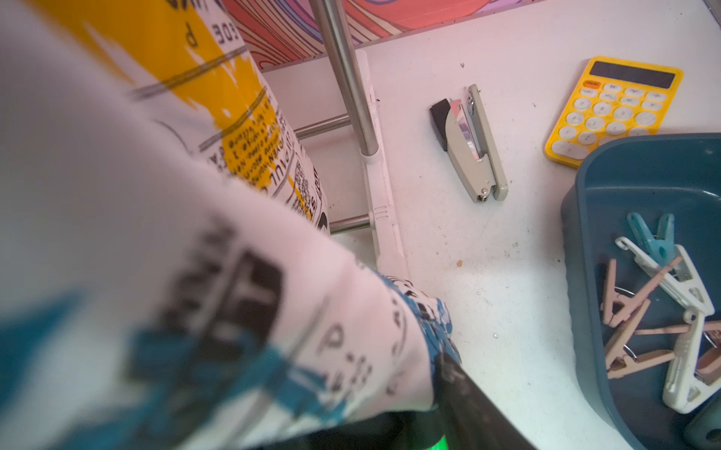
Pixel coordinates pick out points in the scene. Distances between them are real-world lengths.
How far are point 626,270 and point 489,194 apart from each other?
0.141m

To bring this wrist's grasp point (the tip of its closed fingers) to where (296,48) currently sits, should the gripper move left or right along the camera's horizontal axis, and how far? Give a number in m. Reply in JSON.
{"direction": "left", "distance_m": 0.106}

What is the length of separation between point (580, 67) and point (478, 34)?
150 millimetres

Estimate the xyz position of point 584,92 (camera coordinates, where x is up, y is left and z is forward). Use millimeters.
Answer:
(151, -290, 308)

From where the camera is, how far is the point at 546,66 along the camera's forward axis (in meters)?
0.351

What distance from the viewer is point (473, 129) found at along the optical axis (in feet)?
1.050

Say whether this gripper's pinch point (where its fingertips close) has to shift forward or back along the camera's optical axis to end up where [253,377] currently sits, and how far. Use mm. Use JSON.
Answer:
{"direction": "back", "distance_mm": 31}

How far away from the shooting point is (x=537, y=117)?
33.1 cm

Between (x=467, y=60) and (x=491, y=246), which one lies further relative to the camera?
(x=467, y=60)

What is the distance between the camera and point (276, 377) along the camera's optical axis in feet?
0.211

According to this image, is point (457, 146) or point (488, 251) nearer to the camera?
point (488, 251)

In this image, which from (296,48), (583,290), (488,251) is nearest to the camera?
(583,290)

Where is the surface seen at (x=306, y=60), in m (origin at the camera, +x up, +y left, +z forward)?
(0.318, 0.086, 0.525)

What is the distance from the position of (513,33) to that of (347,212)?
0.363 m

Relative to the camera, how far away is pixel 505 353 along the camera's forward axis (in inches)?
10.14

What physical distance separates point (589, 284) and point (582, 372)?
7.7 centimetres

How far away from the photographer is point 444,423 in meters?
0.088

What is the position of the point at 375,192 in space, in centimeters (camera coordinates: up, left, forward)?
(3.8, -3.4, 31.2)

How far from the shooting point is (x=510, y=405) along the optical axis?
24.3cm

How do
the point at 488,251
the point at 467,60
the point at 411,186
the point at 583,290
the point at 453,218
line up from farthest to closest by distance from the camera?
the point at 467,60
the point at 411,186
the point at 453,218
the point at 488,251
the point at 583,290

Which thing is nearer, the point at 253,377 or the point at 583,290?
the point at 253,377

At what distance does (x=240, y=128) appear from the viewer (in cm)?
12.9

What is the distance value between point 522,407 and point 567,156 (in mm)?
259

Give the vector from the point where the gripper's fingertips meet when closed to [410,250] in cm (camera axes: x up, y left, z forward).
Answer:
(2.0, -7.8, 22.4)

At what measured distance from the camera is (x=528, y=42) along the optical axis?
0.373m

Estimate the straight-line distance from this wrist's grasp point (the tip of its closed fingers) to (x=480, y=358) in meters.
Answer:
0.230

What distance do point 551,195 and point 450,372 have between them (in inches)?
11.96
